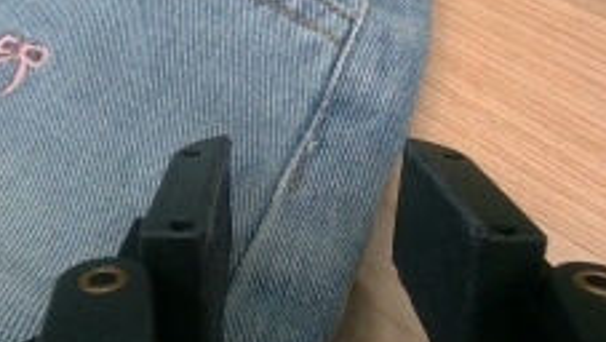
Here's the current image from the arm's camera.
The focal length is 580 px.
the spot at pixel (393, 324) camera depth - 115 millimeters.
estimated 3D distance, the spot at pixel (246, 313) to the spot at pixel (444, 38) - 100 millimeters.
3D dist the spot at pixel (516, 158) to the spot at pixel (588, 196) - 18 millimeters.
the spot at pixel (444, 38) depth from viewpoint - 158 millimeters.
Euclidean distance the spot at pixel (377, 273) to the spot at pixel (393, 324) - 18 millimeters.
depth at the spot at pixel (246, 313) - 91 millimeters.
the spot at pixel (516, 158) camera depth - 141 millimeters.
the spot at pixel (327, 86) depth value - 128 millimeters.
